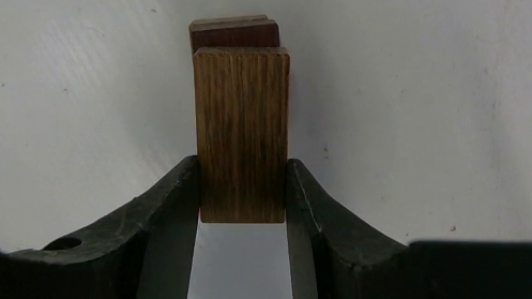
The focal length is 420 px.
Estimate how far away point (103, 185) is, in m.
0.189
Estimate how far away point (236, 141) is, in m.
0.134
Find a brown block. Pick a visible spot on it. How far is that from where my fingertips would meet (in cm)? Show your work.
Where the fingertips would meet: pixel (242, 167), depth ~ 14.9 cm
Brown block: pixel (241, 129), depth ~ 13.3 cm
Ahead = object depth - fingertip depth = 13.3 - 14.9 = -1.6 cm
Right of the fingertips ~ 0.0 cm
Down from the fingertips ~ -1.4 cm
Straight-line distance = sqrt(ahead**2 + right**2 + down**2) = sqrt((-1.6)**2 + 0.0**2 + (-1.4)**2) = 2.1 cm
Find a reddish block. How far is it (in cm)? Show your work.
Position in the image: (236, 34)
Edge pixels: (189, 36), (279, 30)
Size in the image = sqrt((279 - 189)**2 + (36 - 30)**2) = 90 px
Physical size ~ 3.1 cm
Distance from the camera = focal length * physical size / size in the image = 420 * 3.1 / 90 = 14.5 cm
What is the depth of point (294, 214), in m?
0.106
